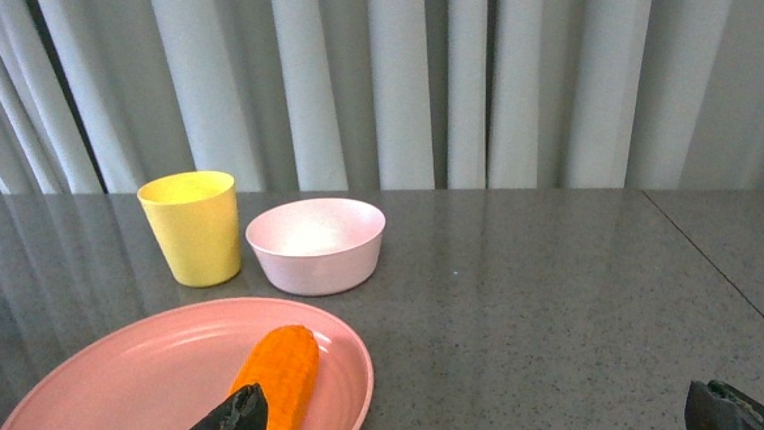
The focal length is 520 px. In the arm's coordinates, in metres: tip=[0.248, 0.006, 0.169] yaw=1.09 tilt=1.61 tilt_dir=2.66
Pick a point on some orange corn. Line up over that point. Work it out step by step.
Orange corn: pixel (282, 362)
Going straight down, the gripper lands: below the picture
Offset right in the picture ≈ -0.091 m
Offset up in the picture ≈ 0.167 m
Picture right, in the arm's axes = (cos(yaw), sin(yaw)) = (cos(1.09), sin(1.09)) = (0.462, 0.887)
Picture up, in the arm's axes = (-sin(yaw), cos(yaw)) = (-0.887, 0.462)
Move = offset right × picture right + offset up × picture up = -0.091 × (0.462, 0.887) + 0.167 × (-0.887, 0.462) = (-0.190, -0.004) m
Target = tip + move = (0.248, 0.006) + (-0.190, -0.004) = (0.058, 0.002) m
Distance to move = √((-0.190)² + (-0.004)²) = 0.190 m
Lined up already (within 0.02 m)? 0.190 ≥ 0.02, so no
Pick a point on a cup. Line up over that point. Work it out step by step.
Cup: pixel (190, 207)
Going straight down, the gripper lands: below the picture
Offset right in the picture ≈ -0.190 m
Offset up in the picture ≈ 0.304 m
Picture right, in the arm's axes = (cos(yaw), sin(yaw)) = (cos(1.09), sin(1.09)) = (0.462, 0.887)
Picture up, in the arm's axes = (-sin(yaw), cos(yaw)) = (-0.887, 0.462)
Move = offset right × picture right + offset up × picture up = -0.190 × (0.462, 0.887) + 0.304 × (-0.887, 0.462) = (-0.357, -0.028) m
Target = tip + move = (0.248, 0.006) + (-0.357, -0.028) = (-0.109, -0.022) m
Distance to move = √((-0.357)² + (-0.028)²) = 0.358 m
Lined up already (within 0.02 m)? 0.358 ≥ 0.02, so no
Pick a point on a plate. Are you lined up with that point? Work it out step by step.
Plate: pixel (109, 409)
Going straight down, the gripper lands: below the picture
Offset right in the picture ≈ -0.204 m
Offset up in the picture ≈ 0.163 m
Picture right, in the arm's axes = (cos(yaw), sin(yaw)) = (cos(1.09), sin(1.09)) = (0.462, 0.887)
Picture up, in the arm's axes = (-sin(yaw), cos(yaw)) = (-0.887, 0.462)
Move = offset right × picture right + offset up × picture up = -0.204 × (0.462, 0.887) + 0.163 × (-0.887, 0.462) = (-0.239, -0.106) m
Target = tip + move = (0.248, 0.006) + (-0.239, -0.106) = (0.009, -0.100) m
Distance to move = √((-0.239)² + (-0.106)²) = 0.261 m
Lined up (within 0.02 m)? 0.261 ≥ 0.02, so no
